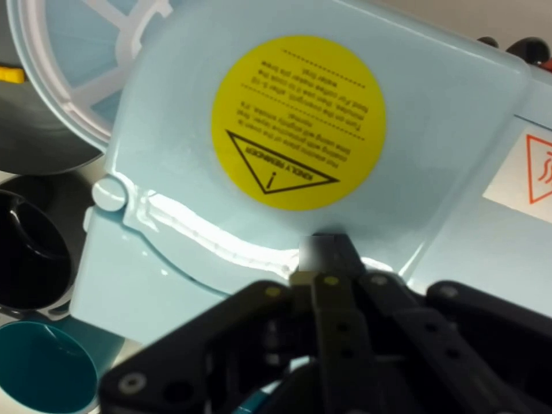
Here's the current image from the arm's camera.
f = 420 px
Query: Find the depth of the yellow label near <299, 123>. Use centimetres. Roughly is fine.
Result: about 16 centimetres
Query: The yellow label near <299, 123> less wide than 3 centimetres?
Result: no
